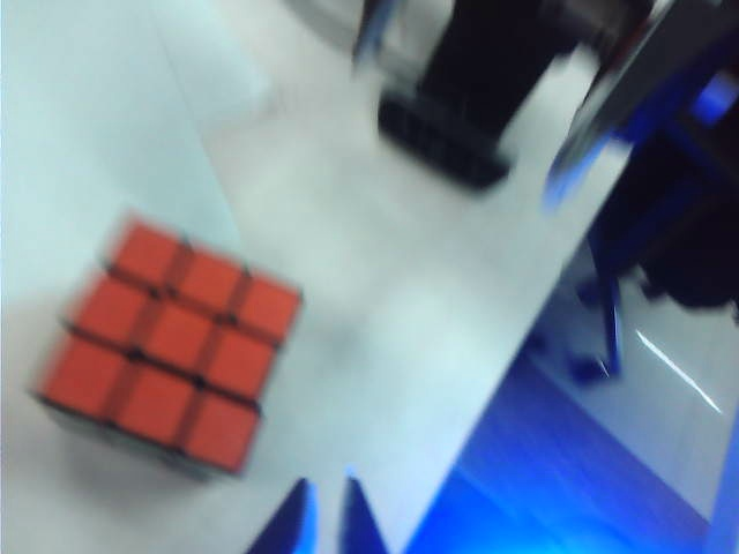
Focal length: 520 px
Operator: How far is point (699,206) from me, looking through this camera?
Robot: ~27.5 in
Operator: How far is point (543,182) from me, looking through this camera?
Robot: ~12.0 in
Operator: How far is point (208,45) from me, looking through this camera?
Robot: ~9.6 in
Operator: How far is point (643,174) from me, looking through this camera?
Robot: ~31.0 in
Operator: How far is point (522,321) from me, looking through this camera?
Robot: ~10.6 in
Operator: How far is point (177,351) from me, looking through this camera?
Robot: ~5.9 in
